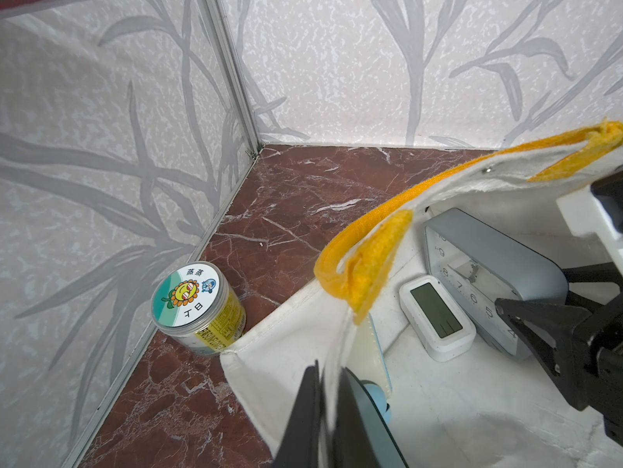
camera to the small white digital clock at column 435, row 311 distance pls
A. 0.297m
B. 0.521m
A.
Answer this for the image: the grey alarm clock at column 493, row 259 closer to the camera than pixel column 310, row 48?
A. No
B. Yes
B.
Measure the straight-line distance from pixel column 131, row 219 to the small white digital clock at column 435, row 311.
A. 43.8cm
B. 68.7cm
A.
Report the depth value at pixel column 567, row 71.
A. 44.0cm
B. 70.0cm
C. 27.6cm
A.
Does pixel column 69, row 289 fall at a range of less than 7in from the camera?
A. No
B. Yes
A.
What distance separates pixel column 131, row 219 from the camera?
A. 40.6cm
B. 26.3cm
A.
